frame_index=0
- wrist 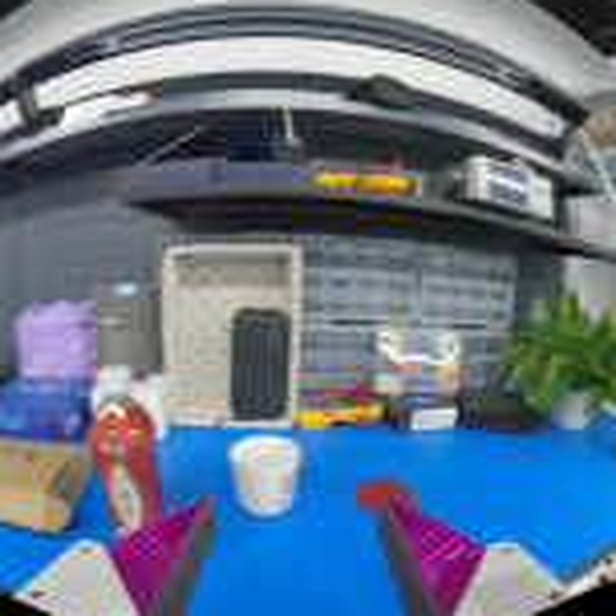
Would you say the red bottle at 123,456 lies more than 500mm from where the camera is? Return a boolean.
False
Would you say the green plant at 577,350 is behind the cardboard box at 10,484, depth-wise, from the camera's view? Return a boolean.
True
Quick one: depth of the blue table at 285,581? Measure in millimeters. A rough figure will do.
Close to 284mm.
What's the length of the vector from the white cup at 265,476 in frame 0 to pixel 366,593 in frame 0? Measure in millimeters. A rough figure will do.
My estimate is 182mm.
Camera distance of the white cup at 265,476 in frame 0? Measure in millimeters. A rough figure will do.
Close to 379mm.
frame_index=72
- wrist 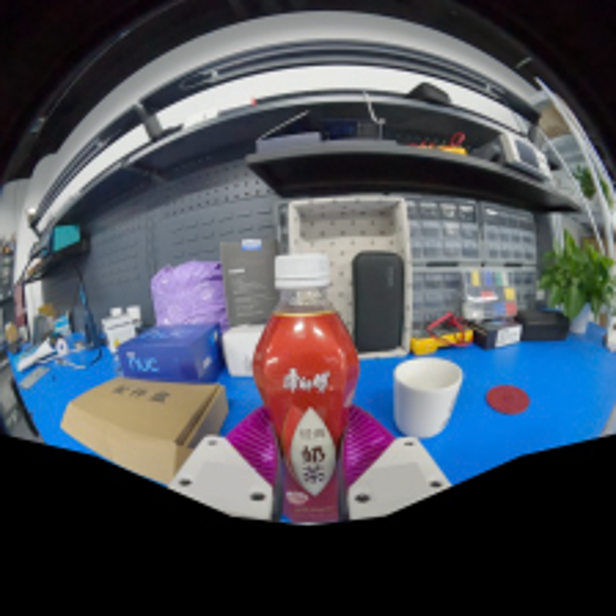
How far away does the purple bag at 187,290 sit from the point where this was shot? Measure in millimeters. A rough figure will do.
Roughly 544mm.
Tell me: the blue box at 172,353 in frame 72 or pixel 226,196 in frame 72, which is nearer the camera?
It's the blue box at 172,353 in frame 72.
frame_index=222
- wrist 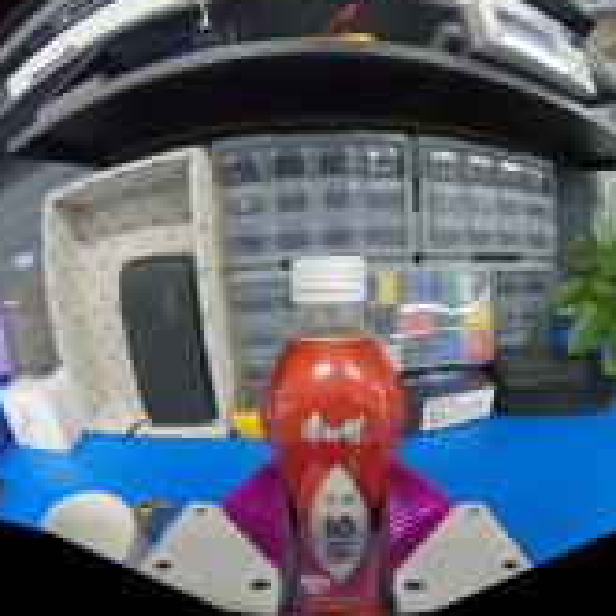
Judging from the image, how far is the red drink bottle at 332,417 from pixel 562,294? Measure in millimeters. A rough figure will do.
Close to 468mm.
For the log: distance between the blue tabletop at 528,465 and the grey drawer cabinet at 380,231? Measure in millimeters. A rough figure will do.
360mm or so.
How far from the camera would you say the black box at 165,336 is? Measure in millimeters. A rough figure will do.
Estimated at 358mm.
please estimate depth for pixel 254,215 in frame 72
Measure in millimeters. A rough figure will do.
About 739mm from the camera.
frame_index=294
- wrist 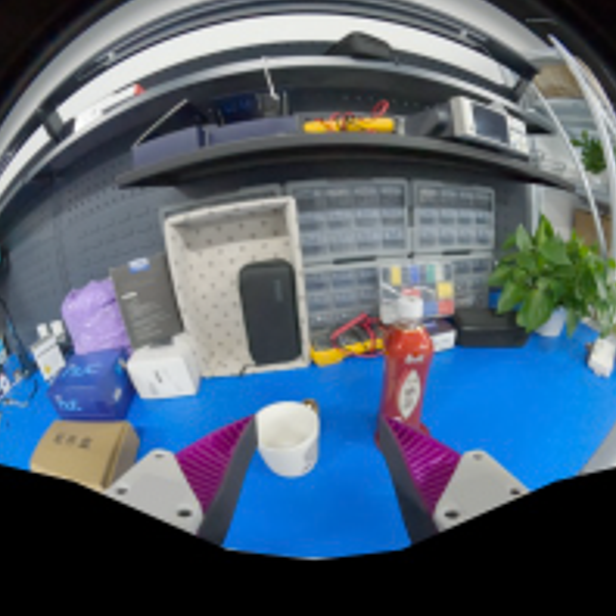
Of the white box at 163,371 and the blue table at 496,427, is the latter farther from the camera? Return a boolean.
False
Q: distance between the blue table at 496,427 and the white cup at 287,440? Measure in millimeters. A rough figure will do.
roughly 346mm
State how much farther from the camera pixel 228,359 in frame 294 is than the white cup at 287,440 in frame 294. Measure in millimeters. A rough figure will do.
Pixel 228,359 in frame 294 is 242mm farther back.
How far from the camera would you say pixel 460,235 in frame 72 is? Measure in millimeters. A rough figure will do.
Depth: 540mm.
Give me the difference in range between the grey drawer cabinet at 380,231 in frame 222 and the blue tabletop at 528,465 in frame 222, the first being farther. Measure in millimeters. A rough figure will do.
That's about 183mm.
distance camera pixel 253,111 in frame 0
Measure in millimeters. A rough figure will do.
685mm.
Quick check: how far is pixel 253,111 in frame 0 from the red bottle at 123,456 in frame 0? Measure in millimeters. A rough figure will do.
About 709mm apart.
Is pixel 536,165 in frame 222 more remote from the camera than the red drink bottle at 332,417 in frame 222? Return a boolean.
True
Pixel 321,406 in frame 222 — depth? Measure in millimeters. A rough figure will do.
It's 93mm away.
